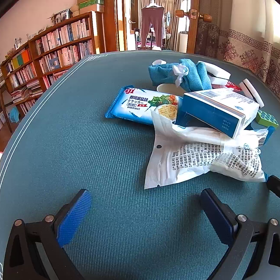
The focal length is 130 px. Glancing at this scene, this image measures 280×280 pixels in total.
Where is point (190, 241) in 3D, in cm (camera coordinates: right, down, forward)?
(4.0, 8.2, 7.9)

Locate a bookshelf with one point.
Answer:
(49,54)

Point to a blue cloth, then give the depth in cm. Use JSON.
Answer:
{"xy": [196, 78], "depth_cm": 14.0}

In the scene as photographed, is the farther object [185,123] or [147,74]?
[147,74]

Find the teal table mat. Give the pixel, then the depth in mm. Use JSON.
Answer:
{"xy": [81, 140], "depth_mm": 158}

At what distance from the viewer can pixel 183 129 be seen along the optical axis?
0.363 ft

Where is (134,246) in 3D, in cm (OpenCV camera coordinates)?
(-0.6, 8.4, 8.0)

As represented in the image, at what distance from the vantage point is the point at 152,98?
6.35 inches

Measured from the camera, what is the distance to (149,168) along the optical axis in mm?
122

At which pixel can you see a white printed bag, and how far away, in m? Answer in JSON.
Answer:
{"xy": [199, 163], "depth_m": 0.099}

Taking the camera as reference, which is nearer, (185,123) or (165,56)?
(185,123)

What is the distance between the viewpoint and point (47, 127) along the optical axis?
0.601 ft

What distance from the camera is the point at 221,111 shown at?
0.10 metres

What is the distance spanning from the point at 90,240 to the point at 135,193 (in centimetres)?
6.1

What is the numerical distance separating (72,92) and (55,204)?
230 mm

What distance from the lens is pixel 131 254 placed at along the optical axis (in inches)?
2.96

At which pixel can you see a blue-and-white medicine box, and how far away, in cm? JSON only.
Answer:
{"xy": [216, 107], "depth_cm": 9.8}

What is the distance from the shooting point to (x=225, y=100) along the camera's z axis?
114mm

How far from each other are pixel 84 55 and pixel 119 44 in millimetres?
384

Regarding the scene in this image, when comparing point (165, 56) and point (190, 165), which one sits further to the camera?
point (165, 56)

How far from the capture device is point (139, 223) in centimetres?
9.4

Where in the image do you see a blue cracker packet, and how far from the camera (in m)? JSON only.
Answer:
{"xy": [141, 105], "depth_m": 0.160}

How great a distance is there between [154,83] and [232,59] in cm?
65.8
